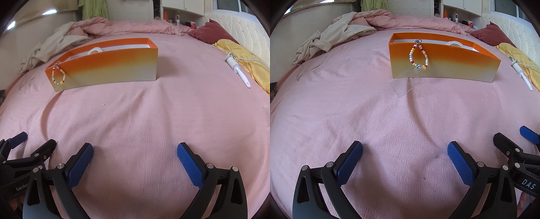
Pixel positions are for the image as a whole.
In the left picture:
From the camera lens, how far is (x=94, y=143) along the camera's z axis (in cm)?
10.8

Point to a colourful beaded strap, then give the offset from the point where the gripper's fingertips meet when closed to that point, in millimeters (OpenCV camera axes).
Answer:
(59, 75), offset (-152, -113, 28)

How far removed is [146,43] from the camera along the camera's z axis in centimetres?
22.3

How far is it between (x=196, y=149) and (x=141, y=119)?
73 mm

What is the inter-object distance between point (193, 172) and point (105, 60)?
0.598ft

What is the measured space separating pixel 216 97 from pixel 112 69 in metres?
0.189

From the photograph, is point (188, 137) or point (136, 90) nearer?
point (188, 137)

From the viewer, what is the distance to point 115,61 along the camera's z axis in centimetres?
14.9

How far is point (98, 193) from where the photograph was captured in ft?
0.236

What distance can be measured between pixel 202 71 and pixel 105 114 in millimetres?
240

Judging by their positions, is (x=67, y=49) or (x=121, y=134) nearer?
(x=121, y=134)

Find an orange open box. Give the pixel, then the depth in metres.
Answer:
[108,71], 0.161 metres

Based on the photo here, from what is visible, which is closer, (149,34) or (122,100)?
(122,100)

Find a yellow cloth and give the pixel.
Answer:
(243, 57)

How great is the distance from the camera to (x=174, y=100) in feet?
0.462

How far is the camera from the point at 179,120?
0.119 meters

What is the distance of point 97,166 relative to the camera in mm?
91

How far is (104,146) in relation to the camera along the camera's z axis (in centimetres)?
10.5

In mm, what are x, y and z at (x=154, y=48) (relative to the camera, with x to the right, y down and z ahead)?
(30, -101, 134)

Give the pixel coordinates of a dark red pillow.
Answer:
(212, 30)

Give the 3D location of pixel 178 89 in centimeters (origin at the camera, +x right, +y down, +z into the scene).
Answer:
(7.2, -4.1, 15.6)
